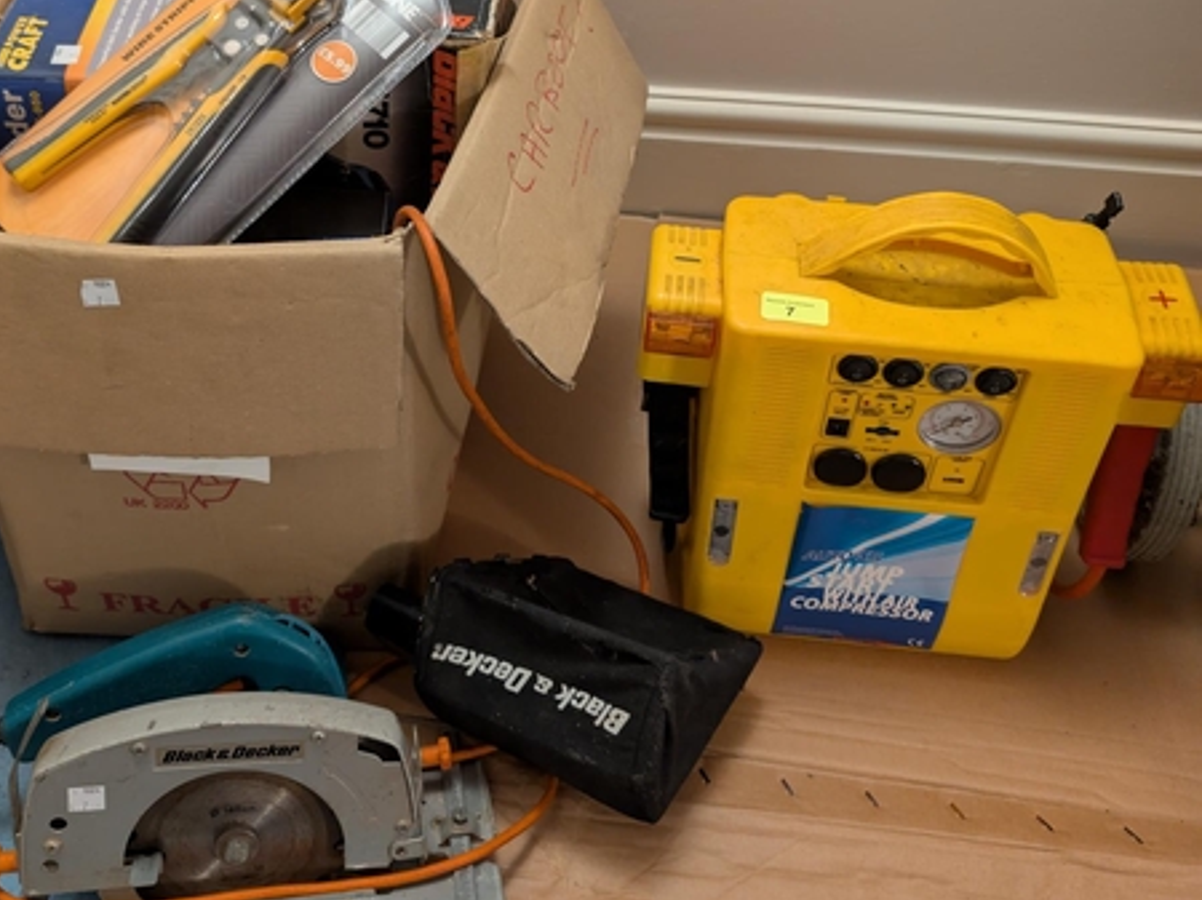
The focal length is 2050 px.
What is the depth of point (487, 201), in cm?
112.8
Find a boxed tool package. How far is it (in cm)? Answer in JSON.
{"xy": [228, 89], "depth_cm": 113.8}
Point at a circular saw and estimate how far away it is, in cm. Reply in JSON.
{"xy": [239, 818], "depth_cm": 111.4}
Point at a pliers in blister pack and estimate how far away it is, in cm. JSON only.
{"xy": [193, 92], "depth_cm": 114.5}
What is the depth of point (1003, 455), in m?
1.18
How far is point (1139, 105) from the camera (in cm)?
156.4
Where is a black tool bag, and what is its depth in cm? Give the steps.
Location: (570, 674)
Endpoints: (369, 604), (719, 722)
Span in pixels = sqrt((719 - 369)^2 + (722 - 604)^2) = 369 px
Actual span ≈ 21.0 cm
Distance = focal length * actual span / span in pixels = 2050 * 21.0 / 369 = 116.7 cm
